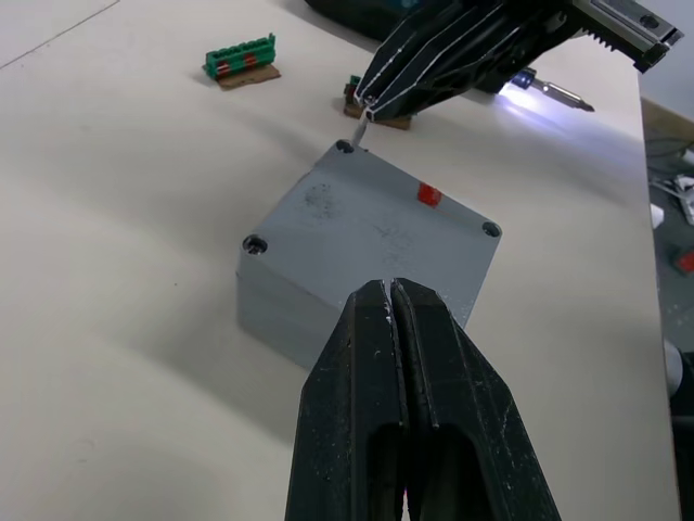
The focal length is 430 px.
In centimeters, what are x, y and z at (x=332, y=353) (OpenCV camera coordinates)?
(-0.3, 1.5, 6.9)

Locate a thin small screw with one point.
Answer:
(358, 132)

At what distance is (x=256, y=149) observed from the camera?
0.743 ft

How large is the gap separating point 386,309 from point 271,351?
9.7 centimetres

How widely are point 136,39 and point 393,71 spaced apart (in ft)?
0.627

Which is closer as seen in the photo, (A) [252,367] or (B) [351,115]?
(A) [252,367]

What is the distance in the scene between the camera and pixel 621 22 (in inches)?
6.02

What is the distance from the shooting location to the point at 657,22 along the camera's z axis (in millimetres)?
153

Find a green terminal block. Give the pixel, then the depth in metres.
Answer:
(241, 60), 0.250 metres

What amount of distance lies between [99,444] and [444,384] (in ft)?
0.401

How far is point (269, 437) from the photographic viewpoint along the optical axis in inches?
5.73

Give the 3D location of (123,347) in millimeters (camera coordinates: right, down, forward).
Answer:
(-80, 31, 150)

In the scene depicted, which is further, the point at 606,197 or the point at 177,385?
the point at 606,197

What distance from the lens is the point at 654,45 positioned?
0.493 ft

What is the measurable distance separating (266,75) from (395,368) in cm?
24.2

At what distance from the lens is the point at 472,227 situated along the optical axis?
15.8cm

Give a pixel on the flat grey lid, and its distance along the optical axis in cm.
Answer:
(369,227), 14.6 cm

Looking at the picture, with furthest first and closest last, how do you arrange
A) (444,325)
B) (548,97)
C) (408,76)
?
(548,97)
(408,76)
(444,325)

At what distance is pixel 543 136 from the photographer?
30.5 centimetres

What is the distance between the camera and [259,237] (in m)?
0.131
